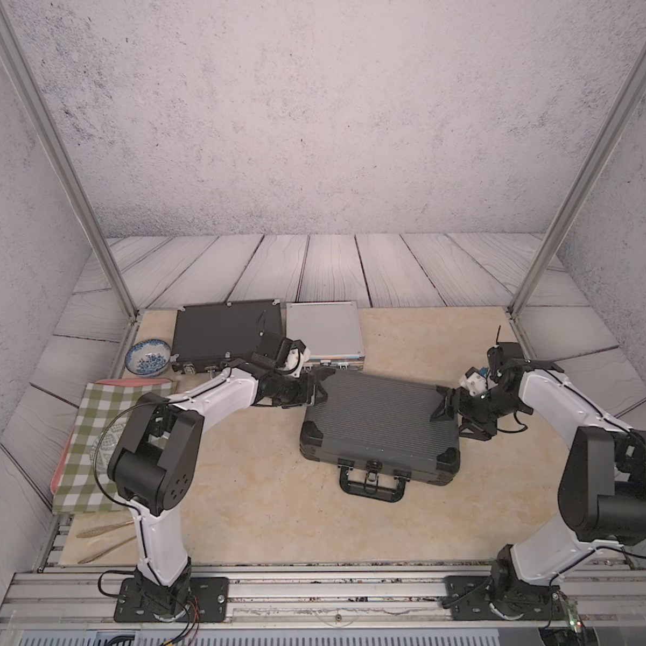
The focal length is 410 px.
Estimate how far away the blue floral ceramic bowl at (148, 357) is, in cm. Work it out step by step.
Edges: (125, 357), (170, 357)
Real size ≈ 11.4 cm
Apparent size = 170 − 125 = 45 px
Distance from the camera = focal length × real size ÷ apparent size = 410 × 11.4 ÷ 45 = 103.9 cm
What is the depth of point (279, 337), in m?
0.771
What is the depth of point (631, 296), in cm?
83.6
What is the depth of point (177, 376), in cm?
107.9
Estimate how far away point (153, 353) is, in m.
1.106
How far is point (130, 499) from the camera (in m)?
0.538
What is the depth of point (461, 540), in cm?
81.7
